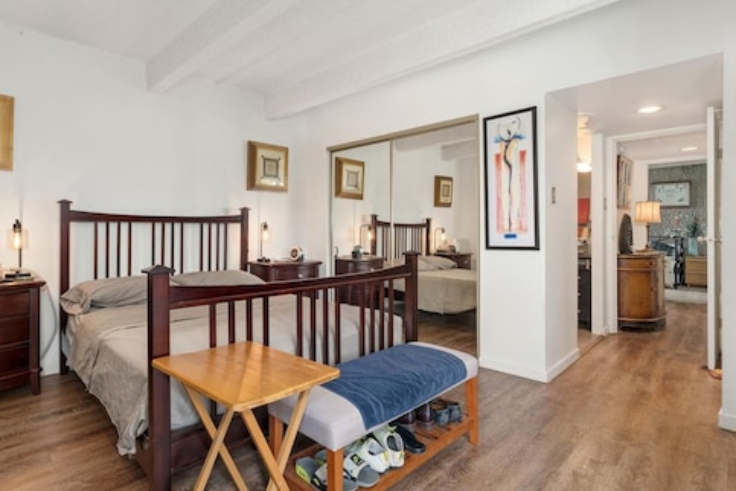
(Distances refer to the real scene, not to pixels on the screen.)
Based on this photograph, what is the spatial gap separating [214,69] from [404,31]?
183 centimetres

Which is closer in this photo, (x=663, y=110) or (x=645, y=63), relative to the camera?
(x=645, y=63)

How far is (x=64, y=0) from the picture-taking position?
2.54 meters

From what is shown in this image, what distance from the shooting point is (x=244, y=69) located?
3774mm

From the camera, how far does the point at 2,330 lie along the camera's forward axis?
2.50m

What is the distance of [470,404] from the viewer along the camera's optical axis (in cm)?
222

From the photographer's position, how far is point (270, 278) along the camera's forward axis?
13.3 ft

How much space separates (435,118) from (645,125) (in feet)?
6.94

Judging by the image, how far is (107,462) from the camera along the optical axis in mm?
1931

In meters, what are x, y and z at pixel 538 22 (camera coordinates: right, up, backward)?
(1.02, 1.35, -2.50)

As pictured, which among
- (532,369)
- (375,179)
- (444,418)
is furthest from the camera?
(375,179)

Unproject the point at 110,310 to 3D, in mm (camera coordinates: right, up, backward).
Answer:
(-1771, -442, -2707)

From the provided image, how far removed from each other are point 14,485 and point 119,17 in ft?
9.54

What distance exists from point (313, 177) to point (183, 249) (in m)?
1.69

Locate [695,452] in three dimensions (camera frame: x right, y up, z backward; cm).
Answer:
(163, -103, -221)

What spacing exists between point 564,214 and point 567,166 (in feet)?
1.28

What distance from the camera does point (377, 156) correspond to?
4293mm

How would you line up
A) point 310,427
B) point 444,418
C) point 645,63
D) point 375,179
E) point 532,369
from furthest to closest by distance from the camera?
point 375,179 → point 532,369 → point 645,63 → point 444,418 → point 310,427

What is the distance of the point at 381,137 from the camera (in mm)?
4052

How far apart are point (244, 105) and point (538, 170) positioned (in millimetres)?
3031

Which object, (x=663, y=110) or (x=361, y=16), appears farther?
(x=663, y=110)

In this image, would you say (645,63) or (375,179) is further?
(375,179)

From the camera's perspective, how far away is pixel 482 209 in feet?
11.4
